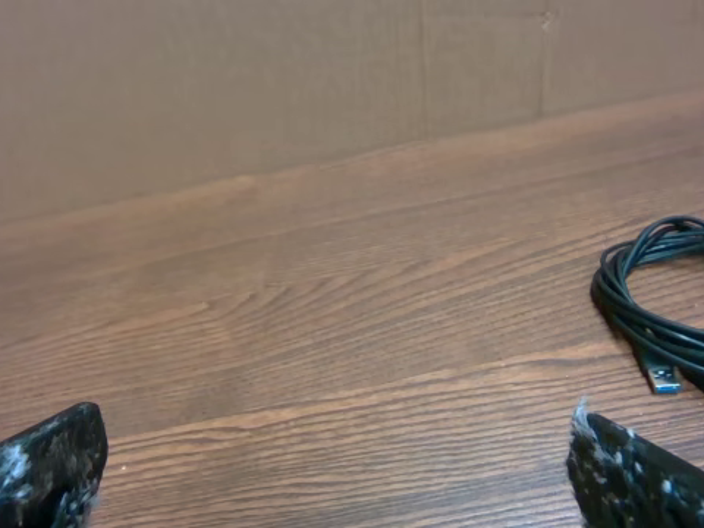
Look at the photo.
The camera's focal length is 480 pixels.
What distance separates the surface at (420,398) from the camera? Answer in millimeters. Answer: The surface at (420,398) appears at a camera distance of 280 mm.
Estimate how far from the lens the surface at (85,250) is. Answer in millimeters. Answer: Looking through the camera, the surface at (85,250) is about 497 mm away.
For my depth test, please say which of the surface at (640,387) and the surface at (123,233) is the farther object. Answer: Between the surface at (640,387) and the surface at (123,233), the object deeper in the scene is the surface at (123,233).
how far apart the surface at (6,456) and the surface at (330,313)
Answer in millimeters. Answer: In the real scene, the surface at (6,456) and the surface at (330,313) are separated by 289 mm, point to point.
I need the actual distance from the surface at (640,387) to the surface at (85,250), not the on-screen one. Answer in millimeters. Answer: In the real scene, the surface at (640,387) and the surface at (85,250) are separated by 506 mm, point to point.
